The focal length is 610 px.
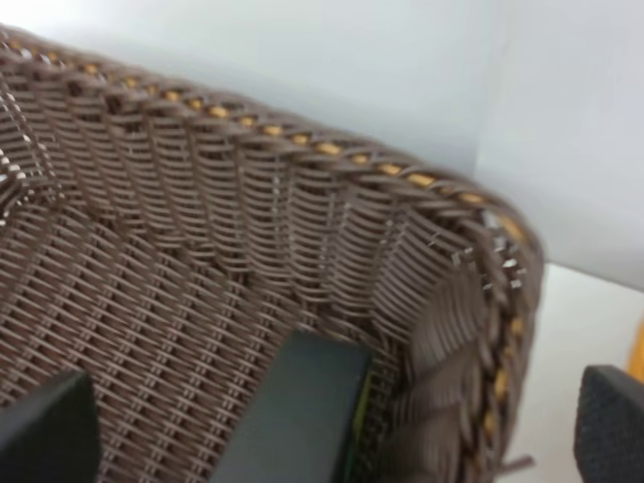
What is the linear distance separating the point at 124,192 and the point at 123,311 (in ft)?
0.20

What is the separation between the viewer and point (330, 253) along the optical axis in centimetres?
27.6

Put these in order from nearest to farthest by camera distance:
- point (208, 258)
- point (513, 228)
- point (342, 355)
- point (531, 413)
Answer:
point (513, 228)
point (342, 355)
point (531, 413)
point (208, 258)

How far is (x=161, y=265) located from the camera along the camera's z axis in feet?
1.05

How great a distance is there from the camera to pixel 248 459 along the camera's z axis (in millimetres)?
222

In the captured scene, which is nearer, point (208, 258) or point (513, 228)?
point (513, 228)

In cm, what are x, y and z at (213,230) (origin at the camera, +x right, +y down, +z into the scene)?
(-5.4, -0.6, 30.0)

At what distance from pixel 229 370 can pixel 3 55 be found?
17.5 centimetres

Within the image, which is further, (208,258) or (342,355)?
(208,258)

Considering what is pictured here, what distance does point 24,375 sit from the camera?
302 millimetres

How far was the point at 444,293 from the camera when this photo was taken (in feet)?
0.80

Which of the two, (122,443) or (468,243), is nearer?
(468,243)

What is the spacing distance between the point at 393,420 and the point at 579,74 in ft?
0.53

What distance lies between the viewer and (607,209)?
0.25 metres

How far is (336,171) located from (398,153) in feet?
0.08

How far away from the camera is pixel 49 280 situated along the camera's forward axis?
322 millimetres

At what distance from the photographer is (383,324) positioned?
292 millimetres

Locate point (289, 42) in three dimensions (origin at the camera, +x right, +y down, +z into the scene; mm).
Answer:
(-16, -88, 271)

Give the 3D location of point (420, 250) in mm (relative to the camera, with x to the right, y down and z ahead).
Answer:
(38, 3, 244)

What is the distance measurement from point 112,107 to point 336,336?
0.477 feet

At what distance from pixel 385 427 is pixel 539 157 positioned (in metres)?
0.14

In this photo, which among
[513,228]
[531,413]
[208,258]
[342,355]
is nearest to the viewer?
[513,228]

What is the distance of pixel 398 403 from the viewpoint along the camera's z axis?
27.8cm
